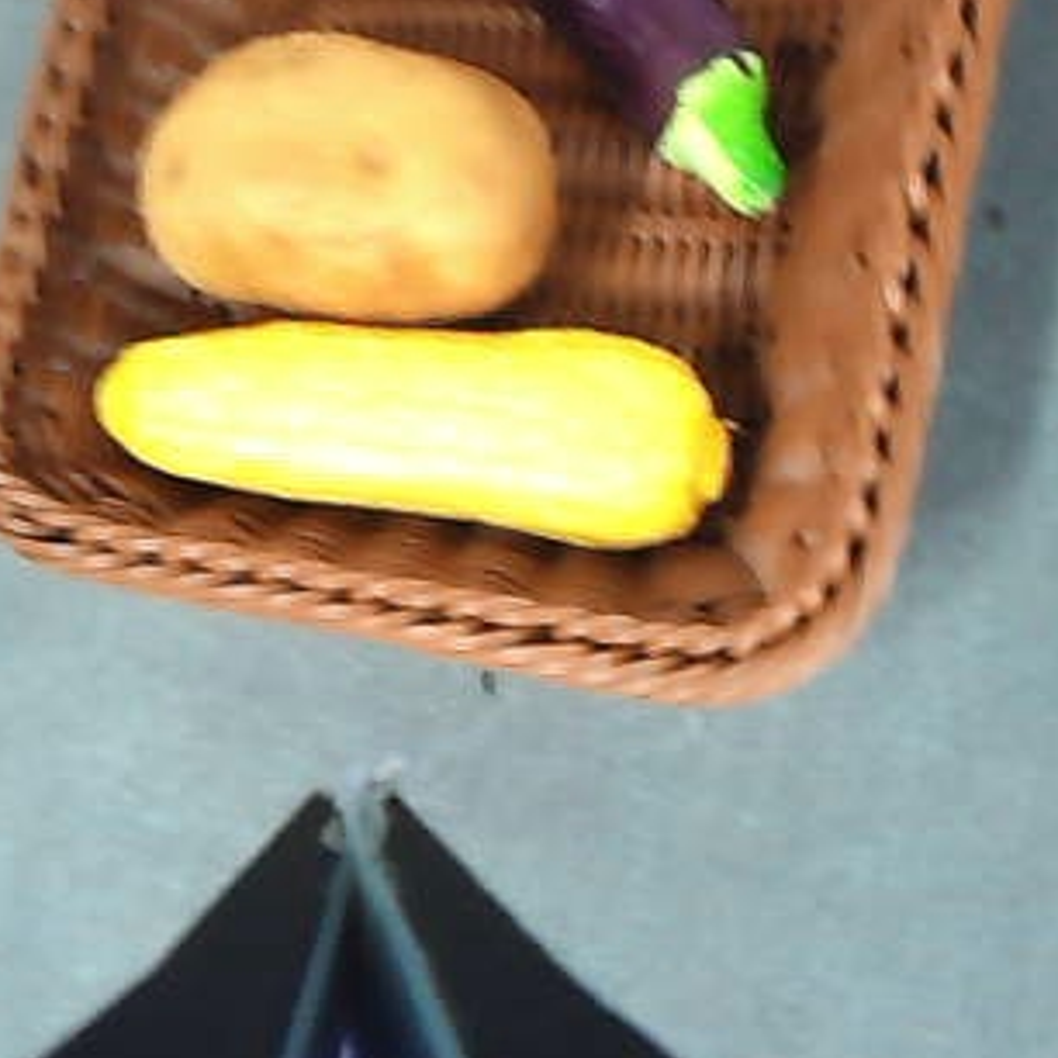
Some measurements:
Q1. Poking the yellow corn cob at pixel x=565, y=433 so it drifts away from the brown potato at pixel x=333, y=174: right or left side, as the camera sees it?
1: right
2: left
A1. 2

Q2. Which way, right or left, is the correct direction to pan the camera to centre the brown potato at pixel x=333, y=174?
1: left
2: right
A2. 1

